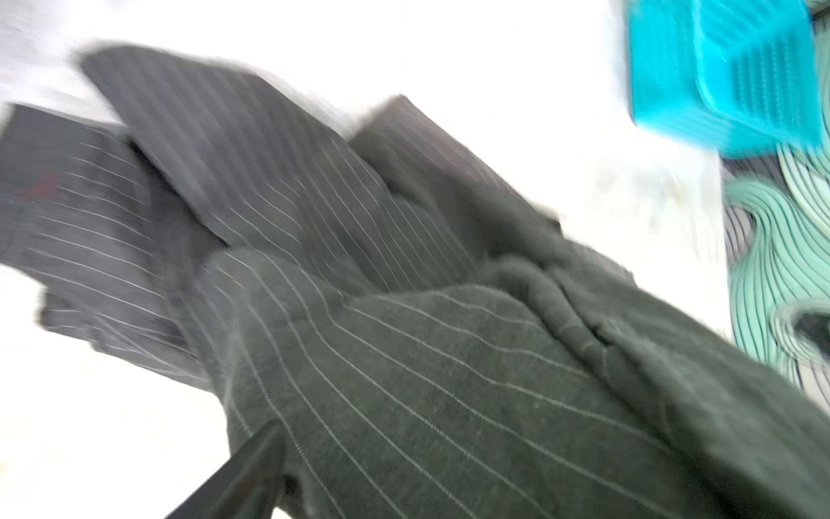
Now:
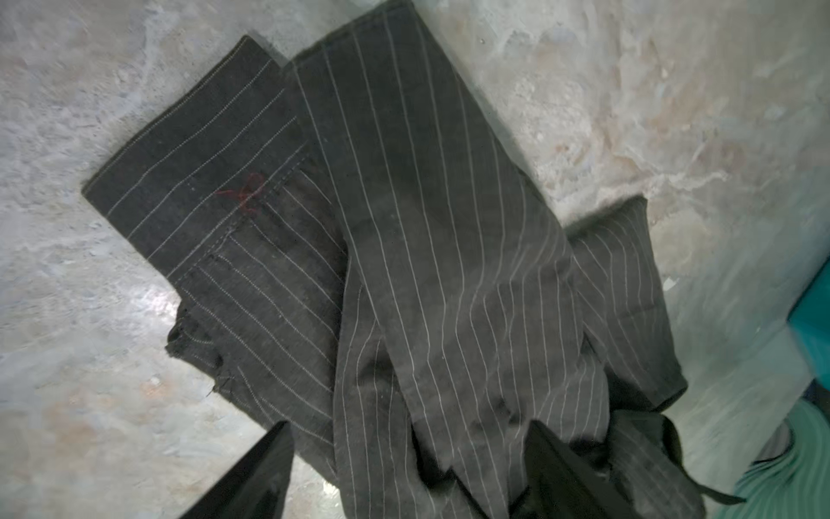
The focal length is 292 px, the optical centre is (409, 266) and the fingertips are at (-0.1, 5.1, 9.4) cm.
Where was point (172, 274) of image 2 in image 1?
[12, 263]
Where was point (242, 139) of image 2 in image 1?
[33, 160]
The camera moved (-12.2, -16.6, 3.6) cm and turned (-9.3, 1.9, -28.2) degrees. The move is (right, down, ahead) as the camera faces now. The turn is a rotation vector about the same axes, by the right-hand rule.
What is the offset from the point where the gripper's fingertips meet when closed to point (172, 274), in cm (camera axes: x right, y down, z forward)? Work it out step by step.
Match in image 1: (12, 263)
Lens distortion: small
Without the rotation = (12, 263) rotated by (9.3, -1.9, 28.2) degrees = (20, 1)
Disparity in y = 1 - 274 = -273 px
Pixels from centre = 1 - 266 = -265 px
Depth = (focal length × move down - pixels from centre × move ahead) / disparity = (292 × (-16.6) - (-265) × 3.6) / (-273) = (-4847.2 - (-954)) / (-273) = -3893.2 / (-273) = 14.3 cm
Right of the camera = (x - centre x) × depth / focal length = (172 - 409) × 14.3 / 292 = -11.6 cm
Down from the camera = (y - centre y) × depth / focal length = (274 - 266) × 14.3 / 292 = 0.4 cm
Offset = (right, down, depth) - fingertips = (-11.6, 0.4, 14.3) - (-0.1, 5.1, 9.4) = (-11.5, -4.7, 4.9) cm
Between the fingers? no
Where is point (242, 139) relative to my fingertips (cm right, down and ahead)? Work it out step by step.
Match in image 1: (33, 160)
Lens distortion: small
Without the rotation = (33, 160) rotated by (9.3, -1.9, 28.2) degrees = (78, -109)
Disparity in y = -109 - 139 = -248 px
Pixels from centre = -109 - 266 = -375 px
Depth = (focal length × move down - pixels from centre × move ahead) / disparity = (292 × (-16.6) - (-375) × 3.6) / (-248) = (-4847.2 - (-1350)) / (-248) = -3497.2 / (-248) = 14.1 cm
Right of the camera ≈ -8.1 cm
Down from the camera ≈ -5.8 cm
Offset = (right, down, depth) - fingertips = (-8.1, -5.8, 14.1) - (-0.1, 5.1, 9.4) = (-8.0, -10.9, 4.7) cm
Between the fingers? no
